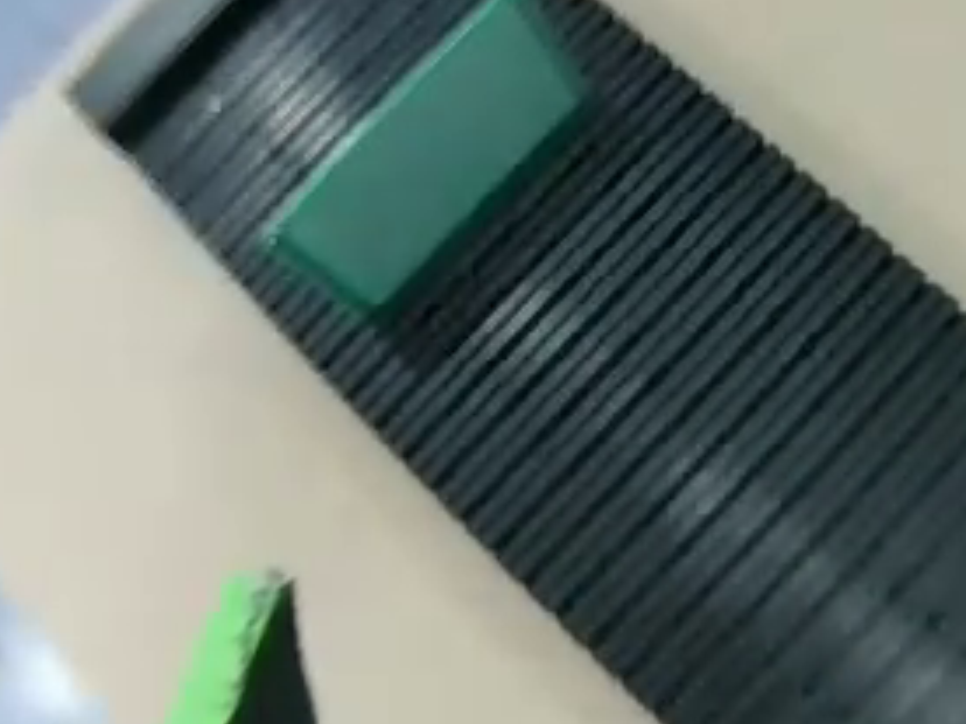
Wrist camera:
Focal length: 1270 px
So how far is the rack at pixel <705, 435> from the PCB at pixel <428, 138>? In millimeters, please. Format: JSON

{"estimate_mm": 139}

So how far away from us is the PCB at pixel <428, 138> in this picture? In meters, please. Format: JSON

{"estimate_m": 0.429}

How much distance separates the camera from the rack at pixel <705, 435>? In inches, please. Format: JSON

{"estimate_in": 17.0}

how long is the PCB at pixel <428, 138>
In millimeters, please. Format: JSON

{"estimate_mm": 119}

